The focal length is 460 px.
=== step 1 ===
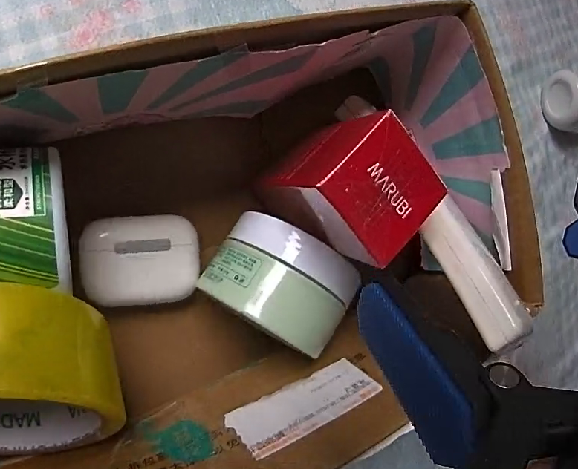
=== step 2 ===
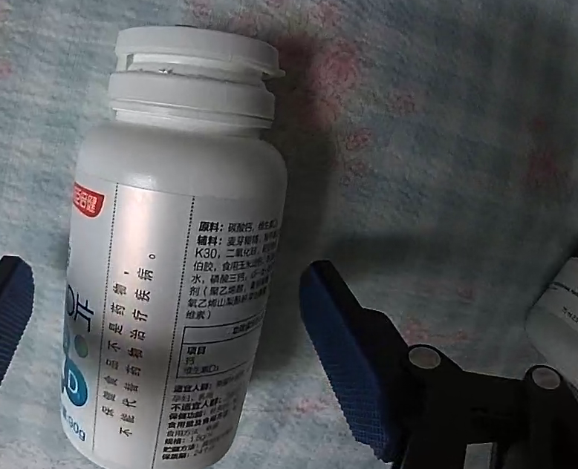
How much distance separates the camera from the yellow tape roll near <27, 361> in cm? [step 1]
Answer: 12.6cm.
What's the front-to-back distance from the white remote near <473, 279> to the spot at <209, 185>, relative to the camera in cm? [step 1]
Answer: 3.7cm.
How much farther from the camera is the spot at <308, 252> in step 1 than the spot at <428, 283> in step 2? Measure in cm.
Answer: 4.2cm.
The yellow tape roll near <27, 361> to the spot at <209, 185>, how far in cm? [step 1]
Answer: 13.4cm.
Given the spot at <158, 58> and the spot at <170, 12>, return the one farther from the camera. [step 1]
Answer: The spot at <170, 12>.
